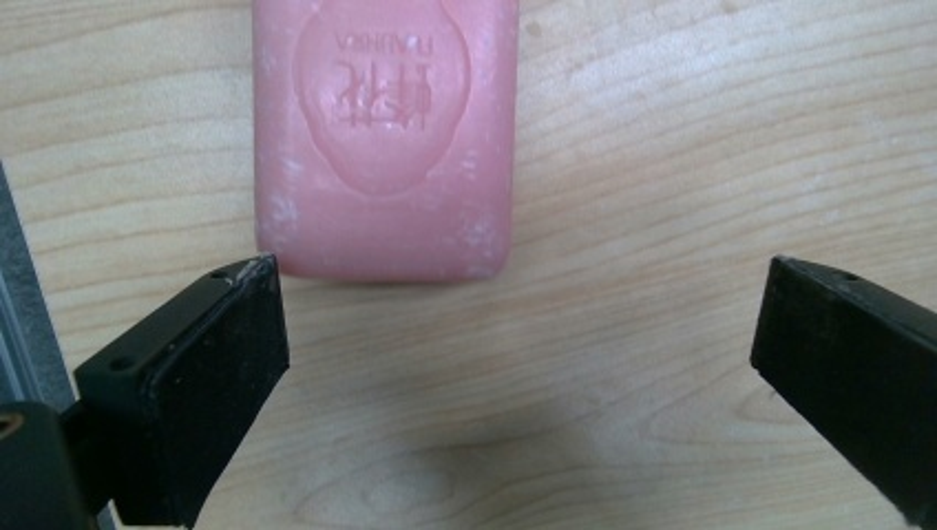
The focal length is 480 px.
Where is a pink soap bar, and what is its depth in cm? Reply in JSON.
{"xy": [385, 73], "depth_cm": 8.8}
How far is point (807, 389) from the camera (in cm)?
7.8
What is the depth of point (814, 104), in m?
0.125
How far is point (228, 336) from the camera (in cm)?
7.0
